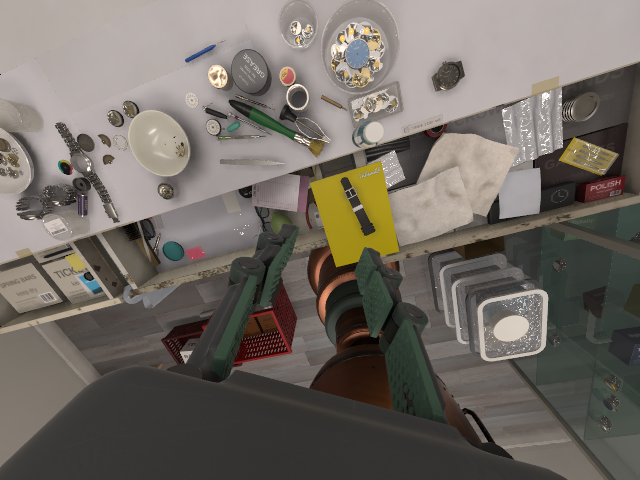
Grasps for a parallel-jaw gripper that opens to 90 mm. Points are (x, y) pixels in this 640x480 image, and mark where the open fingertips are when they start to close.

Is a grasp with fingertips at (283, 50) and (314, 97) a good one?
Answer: No

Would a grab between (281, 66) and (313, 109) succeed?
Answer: Yes

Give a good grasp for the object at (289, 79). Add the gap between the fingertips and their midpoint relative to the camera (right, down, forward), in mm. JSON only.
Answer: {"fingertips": [[283, 99], [306, 83]], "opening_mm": 46, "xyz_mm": [-42, -248, 389]}

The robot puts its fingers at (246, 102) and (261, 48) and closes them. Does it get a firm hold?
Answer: Yes

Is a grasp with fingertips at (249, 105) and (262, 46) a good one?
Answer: Yes

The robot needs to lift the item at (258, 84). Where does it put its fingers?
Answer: [[241, 98], [268, 54]]

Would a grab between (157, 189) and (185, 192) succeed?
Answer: Yes

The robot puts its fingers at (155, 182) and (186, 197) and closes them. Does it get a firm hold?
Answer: Yes

